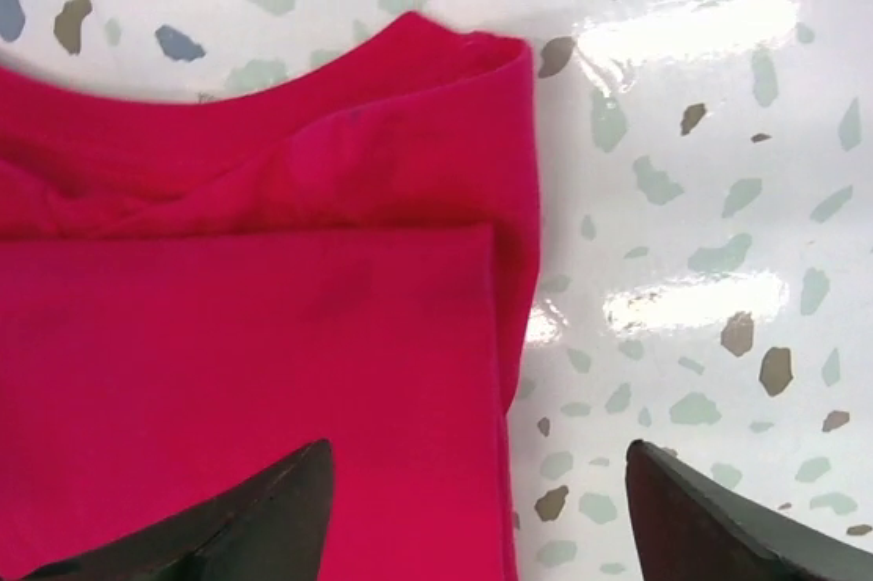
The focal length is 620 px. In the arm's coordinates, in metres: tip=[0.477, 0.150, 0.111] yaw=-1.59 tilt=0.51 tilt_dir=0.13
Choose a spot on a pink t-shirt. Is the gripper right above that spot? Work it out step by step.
Pink t-shirt: at (217, 286)
Going straight down, the gripper lands at: (494, 371)
Offset right in the picture ≈ -0.090 m
Offset up in the picture ≈ 0.027 m
Picture right, in the arm's axes = (cos(yaw), sin(yaw)) = (cos(-1.59), sin(-1.59)) = (-0.019, -1.000)
Picture up, in the arm's axes = (-sin(yaw), cos(yaw)) = (1.000, -0.019)
Move = offset right · picture right + offset up · picture up = -0.090 · (-0.019, -1.000) + 0.027 · (1.000, -0.019) = (0.029, 0.089) m
Target = tip + move = (0.477, 0.150) + (0.029, 0.089) = (0.506, 0.239) m
Distance to move = √(0.029² + 0.089²) = 0.094 m
Lined up (within 0.02 m)? 0.094 ≥ 0.02, so no
